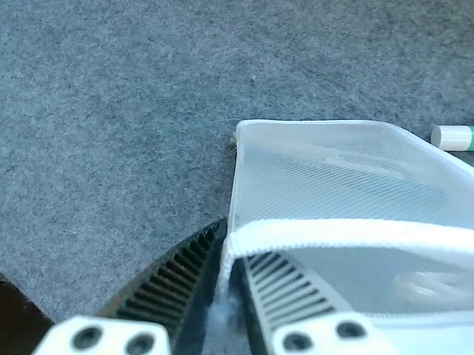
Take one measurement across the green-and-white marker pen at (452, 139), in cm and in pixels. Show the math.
Physical span ≈ 1.9 cm
Opposite edges: (452, 126), (452, 150)
Span in pixels = 150 - 126 = 24 px
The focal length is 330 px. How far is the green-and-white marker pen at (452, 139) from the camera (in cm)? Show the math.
Depth = focal length * physical span / span in pixels = 330 * 1.9 / 24 = 26.1 cm
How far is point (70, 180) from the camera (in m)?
0.307
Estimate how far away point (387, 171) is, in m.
0.251
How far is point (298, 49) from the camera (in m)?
0.313
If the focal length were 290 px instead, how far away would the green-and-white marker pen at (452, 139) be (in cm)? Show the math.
Depth = focal length * physical span / span in pixels = 290 * 1.9 / 24 = 23.0 cm
